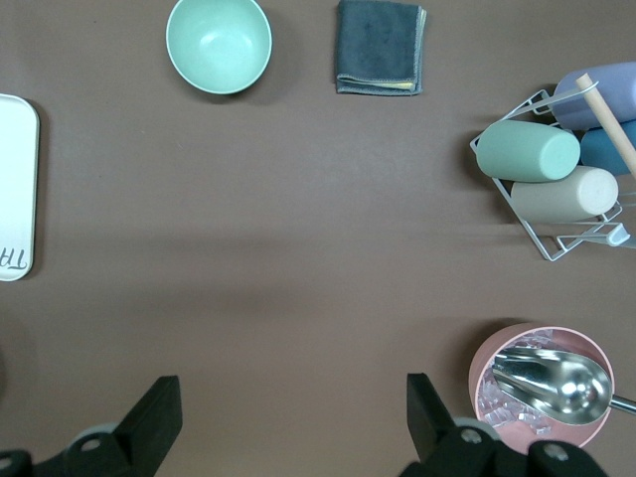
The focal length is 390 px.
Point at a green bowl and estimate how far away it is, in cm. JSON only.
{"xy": [217, 39], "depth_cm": 53.5}
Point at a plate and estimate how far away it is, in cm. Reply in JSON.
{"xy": [18, 116], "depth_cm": 54.1}
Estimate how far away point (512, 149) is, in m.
0.46
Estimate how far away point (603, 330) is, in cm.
61.1
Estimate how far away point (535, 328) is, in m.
0.52
